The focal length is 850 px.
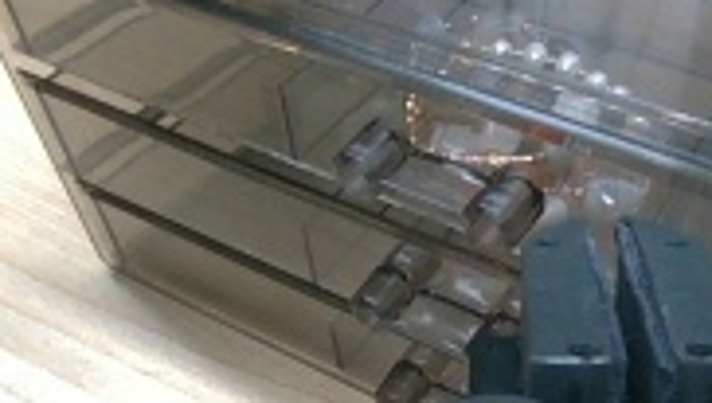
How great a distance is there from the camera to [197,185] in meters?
0.196

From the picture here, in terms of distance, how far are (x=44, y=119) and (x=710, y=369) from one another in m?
0.179

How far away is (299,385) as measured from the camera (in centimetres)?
21.9

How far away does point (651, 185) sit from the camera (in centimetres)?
11.7

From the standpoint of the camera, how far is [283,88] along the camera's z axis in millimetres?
158

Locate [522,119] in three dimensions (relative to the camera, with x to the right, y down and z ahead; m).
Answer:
(0.025, -0.012, 0.126)

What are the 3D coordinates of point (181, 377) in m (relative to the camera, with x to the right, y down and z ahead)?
(-0.043, 0.045, 0.226)

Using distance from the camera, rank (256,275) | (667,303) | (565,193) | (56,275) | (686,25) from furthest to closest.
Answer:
(56,275) → (686,25) → (256,275) → (565,193) → (667,303)

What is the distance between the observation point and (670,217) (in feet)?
0.369

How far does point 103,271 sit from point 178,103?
93mm

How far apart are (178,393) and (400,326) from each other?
0.075 meters

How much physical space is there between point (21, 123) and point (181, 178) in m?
0.134

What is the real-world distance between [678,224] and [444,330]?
67 millimetres

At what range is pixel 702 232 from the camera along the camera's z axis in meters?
0.117

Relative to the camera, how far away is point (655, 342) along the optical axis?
0.076m

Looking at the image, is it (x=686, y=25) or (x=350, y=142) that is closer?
(x=350, y=142)

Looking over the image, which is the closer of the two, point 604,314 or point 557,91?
point 604,314

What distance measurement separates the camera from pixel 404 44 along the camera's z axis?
5.53 inches

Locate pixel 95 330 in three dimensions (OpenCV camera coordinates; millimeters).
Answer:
(-67, 35, 241)

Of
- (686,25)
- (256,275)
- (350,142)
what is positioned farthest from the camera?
(686,25)

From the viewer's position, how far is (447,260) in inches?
6.21

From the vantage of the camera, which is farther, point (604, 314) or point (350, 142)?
point (350, 142)

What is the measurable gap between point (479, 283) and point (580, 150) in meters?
0.042
